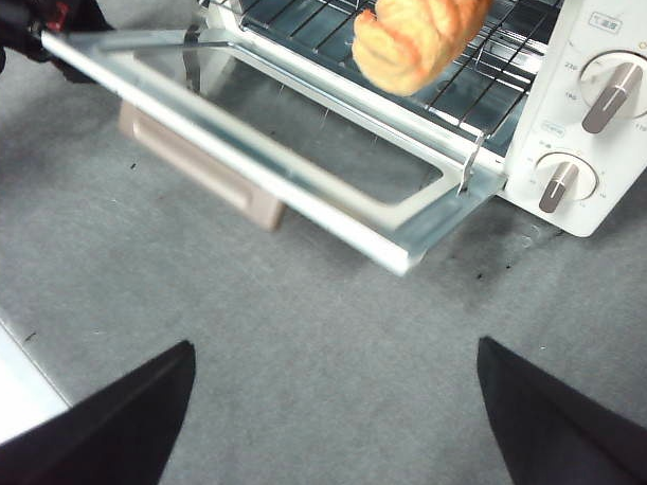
What's the z-distance of the bread at [423, 30] from the camera?
A: 1.121 meters B: 0.560 meters C: 2.241 meters D: 0.280 meters
Answer: D
Ranking the oven at [624, 30] and the surface at [178, 294] by distance from the camera, which comes out farther?
A: the surface at [178, 294] B: the oven at [624, 30]
Answer: A
How far is it from the surface at [567, 454] over to the surface at [125, 308]?
A: 0.588 meters B: 0.114 meters C: 0.197 meters D: 0.341 meters
Answer: D
